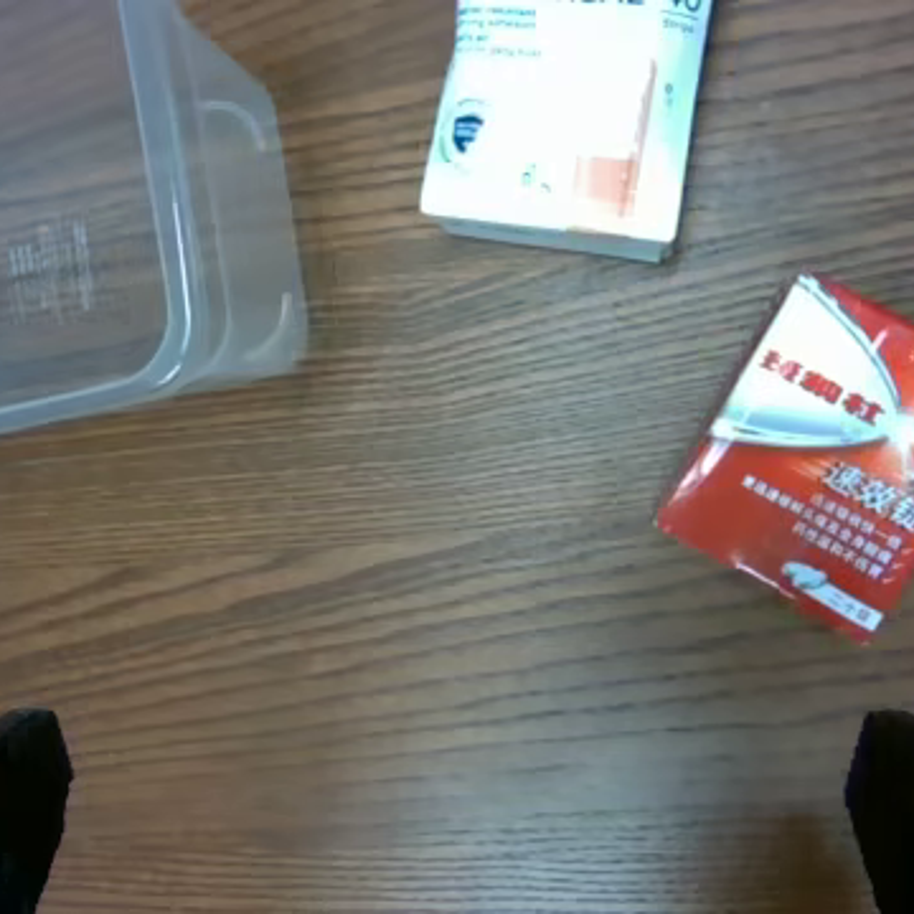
Prompt: fingertips to the red packet, forward component along the gripper's pointing direction only?
Response: That'd be 0.147 meters.

Prompt: left shift needed to align gripper with the red packet? Yes or no?
Response: No.

